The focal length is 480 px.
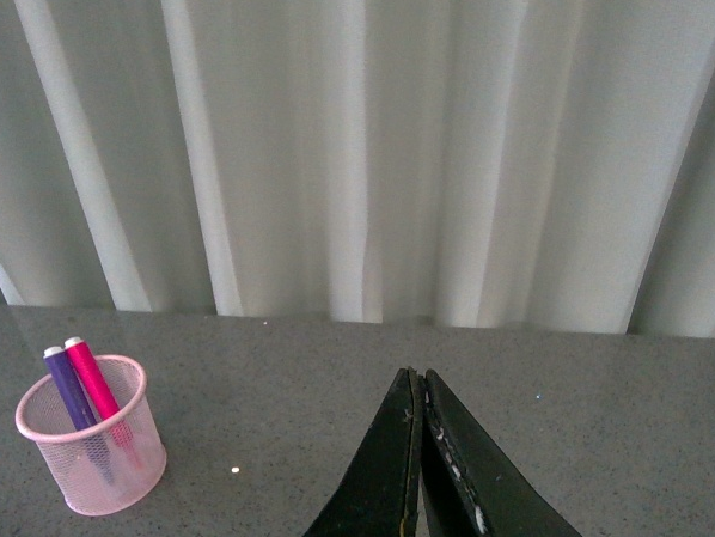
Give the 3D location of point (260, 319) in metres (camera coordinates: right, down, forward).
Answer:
(-0.129, 0.068, 0.633)

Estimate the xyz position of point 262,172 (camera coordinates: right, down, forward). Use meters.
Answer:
(-0.110, -0.111, 0.558)

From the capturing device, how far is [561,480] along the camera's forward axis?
1.327 ft

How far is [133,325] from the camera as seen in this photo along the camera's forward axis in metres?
0.622

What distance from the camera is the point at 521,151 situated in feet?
1.665

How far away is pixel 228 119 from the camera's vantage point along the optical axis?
0.508m

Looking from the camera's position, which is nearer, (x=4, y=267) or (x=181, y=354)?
(x=181, y=354)

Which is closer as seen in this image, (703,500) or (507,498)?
(507,498)

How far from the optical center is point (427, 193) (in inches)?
22.80

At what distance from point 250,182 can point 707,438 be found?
539 mm

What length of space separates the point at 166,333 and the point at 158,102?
279 mm

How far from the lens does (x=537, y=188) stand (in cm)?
54.9

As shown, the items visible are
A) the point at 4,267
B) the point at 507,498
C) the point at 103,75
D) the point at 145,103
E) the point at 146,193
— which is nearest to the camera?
the point at 507,498

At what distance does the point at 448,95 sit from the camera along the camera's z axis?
517mm

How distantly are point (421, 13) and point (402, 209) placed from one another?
8.29 inches

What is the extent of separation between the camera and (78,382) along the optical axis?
0.384 m

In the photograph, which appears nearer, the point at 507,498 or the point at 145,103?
the point at 507,498

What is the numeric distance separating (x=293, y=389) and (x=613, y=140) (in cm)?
42.8

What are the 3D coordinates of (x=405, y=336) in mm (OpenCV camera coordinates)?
(61, 86, 598)

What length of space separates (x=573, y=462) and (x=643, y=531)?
0.241ft

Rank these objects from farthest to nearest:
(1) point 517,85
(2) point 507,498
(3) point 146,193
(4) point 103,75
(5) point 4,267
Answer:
(5) point 4,267, (3) point 146,193, (4) point 103,75, (1) point 517,85, (2) point 507,498

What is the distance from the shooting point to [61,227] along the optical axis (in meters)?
0.653

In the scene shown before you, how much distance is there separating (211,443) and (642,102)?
20.91 inches
